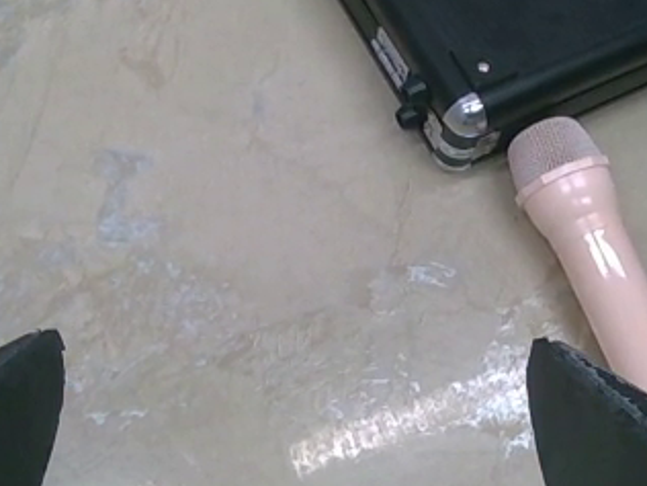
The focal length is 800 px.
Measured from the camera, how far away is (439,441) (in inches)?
14.90

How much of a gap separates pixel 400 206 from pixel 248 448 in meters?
0.146

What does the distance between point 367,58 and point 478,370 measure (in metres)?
0.187

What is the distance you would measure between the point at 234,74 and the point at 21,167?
12.6cm

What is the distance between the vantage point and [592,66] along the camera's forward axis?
390 mm

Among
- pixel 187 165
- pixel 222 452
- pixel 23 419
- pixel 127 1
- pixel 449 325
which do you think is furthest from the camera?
pixel 127 1

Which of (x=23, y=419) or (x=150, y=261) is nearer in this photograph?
(x=23, y=419)

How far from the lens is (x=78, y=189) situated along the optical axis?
0.423 m

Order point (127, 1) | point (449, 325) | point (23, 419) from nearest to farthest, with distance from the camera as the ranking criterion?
point (23, 419)
point (449, 325)
point (127, 1)

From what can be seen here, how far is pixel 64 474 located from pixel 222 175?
0.547 ft

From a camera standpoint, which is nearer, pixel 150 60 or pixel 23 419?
pixel 23 419

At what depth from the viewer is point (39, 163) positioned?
16.86 inches

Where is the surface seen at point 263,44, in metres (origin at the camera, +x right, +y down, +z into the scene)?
(-0.035, -0.115, 0.459)

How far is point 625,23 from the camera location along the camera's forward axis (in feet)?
1.298

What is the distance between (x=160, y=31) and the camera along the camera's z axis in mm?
461

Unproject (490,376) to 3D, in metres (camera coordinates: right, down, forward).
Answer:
(0.082, 0.065, 0.390)

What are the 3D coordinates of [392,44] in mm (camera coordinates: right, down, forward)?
(35, -102, 408)

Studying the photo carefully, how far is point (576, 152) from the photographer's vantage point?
38.5cm

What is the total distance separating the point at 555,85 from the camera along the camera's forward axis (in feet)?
1.268

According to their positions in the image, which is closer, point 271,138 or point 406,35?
point 406,35

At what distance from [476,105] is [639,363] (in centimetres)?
14.2

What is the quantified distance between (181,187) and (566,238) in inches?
7.83

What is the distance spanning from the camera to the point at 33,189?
1.386 feet
